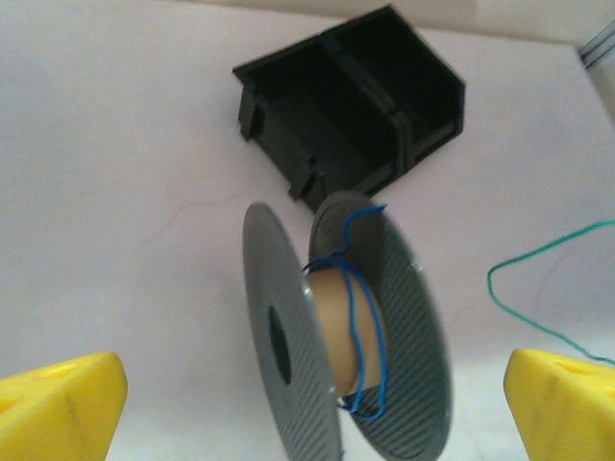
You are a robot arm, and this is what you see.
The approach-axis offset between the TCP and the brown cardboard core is 14.7 cm.
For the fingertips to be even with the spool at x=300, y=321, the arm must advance 8.7 cm.
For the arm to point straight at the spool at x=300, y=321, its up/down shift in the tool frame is 5.5 cm down.
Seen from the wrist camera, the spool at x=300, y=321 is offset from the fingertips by 0.6 cm left.
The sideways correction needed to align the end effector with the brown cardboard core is 1.1 cm right.
